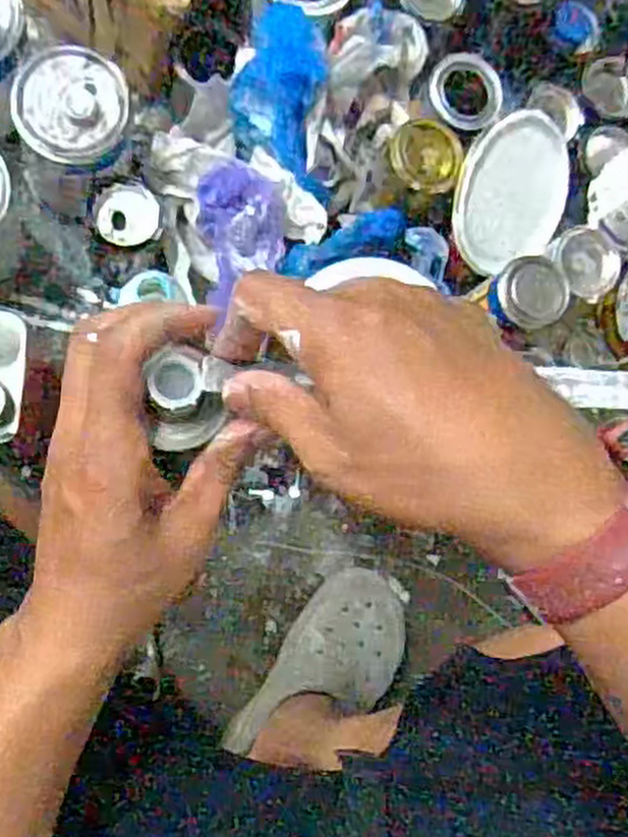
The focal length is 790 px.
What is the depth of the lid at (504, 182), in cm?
79.5
